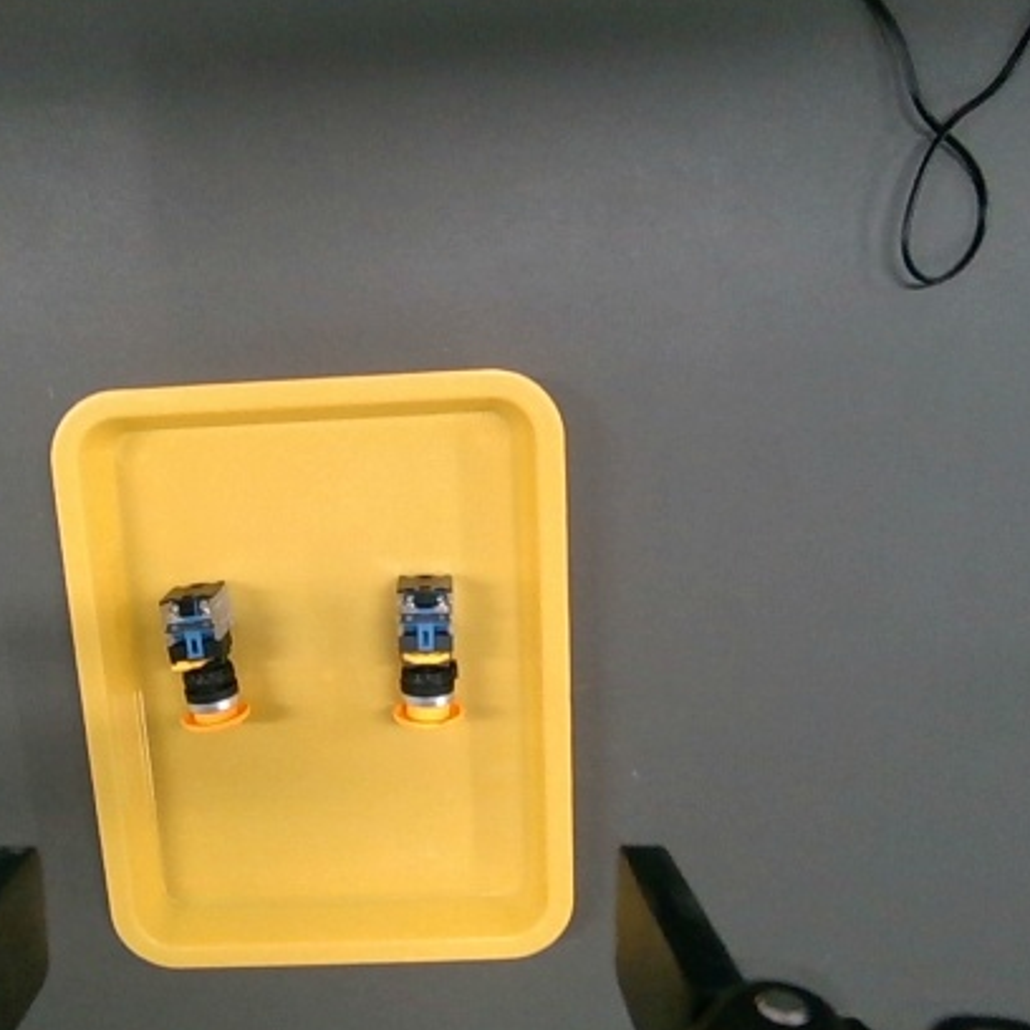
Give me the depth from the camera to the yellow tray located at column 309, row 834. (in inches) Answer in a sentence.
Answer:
The yellow tray located at column 309, row 834 has a depth from the camera of 22.8in.
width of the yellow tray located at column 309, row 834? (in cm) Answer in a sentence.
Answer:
The real-world width of the yellow tray located at column 309, row 834 is close to 26.2cm.
